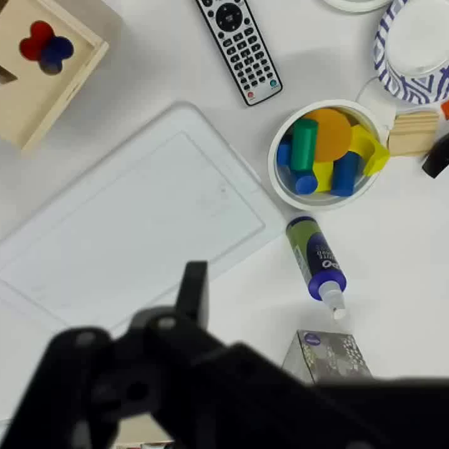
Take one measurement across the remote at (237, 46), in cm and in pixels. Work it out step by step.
Physical size ≈ 5.0 cm
Edge pixels: (222, 54), (261, 35)
Size in pixels = √((261 − 222)² + (54 − 35)²) = 43 px
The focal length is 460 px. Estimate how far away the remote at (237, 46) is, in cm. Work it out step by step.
Depth = focal length × physical size / size in pixels = 460 × 5.0 / 43 = 53.5 cm
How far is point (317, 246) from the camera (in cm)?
59.5
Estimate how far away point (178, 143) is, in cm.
47.4
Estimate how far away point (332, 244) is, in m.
0.712
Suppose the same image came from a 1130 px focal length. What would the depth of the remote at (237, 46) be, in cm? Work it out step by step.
Depth = focal length × physical size / size in pixels = 1130 × 5.0 / 43 = 131.4 cm
